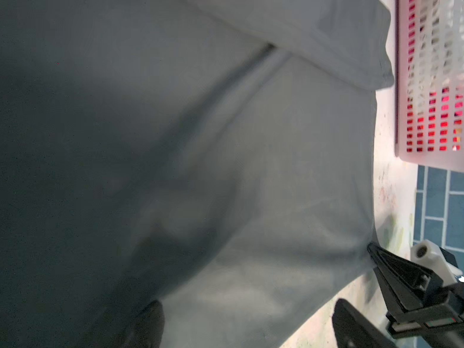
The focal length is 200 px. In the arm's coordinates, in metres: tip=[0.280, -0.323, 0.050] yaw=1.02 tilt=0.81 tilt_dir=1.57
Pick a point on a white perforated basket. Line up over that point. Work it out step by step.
White perforated basket: at (450, 32)
Going straight down, the gripper lands at: (202, 277)
Offset right in the image ≈ 0.334 m
Offset up in the image ≈ 0.240 m
Image right, in the arm's axes = (cos(yaw), sin(yaw)) = (cos(1.02), sin(1.02)) = (0.523, 0.852)
Image up, in the arm's axes = (-sin(yaw), cos(yaw)) = (-0.852, 0.523)
Move = offset right × image right + offset up × image up = 0.334 × (0.523, 0.852) + 0.240 × (-0.852, 0.523) = (-0.030, 0.410) m
Target = tip + move = (0.280, -0.323) + (-0.030, 0.410) = (0.250, 0.087) m
Distance to move = √((-0.030)² + 0.410²) = 0.411 m
Lined up before moving (within 0.02 m)? 0.411 ≥ 0.02, so no
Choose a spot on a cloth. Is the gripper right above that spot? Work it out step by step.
Cloth: at (172, 176)
Going straight down, the gripper lands at: (202, 277)
Offset right in the image ≈ -0.017 m
Offset up in the image ≈ 0.059 m
Image right, in the arm's axes = (cos(yaw), sin(yaw)) = (cos(1.02), sin(1.02)) = (0.523, 0.852)
Image up, in the arm's axes = (-sin(yaw), cos(yaw)) = (-0.852, 0.523)
Move = offset right × image right + offset up × image up = -0.017 × (0.523, 0.852) + 0.059 × (-0.852, 0.523) = (-0.059, 0.016) m
Target = tip + move = (0.280, -0.323) + (-0.059, 0.016) = (0.221, -0.307) m
Distance to move = √((-0.059)² + 0.016²) = 0.061 m
Lined up (within 0.02 m)? 0.061 ≥ 0.02, so no
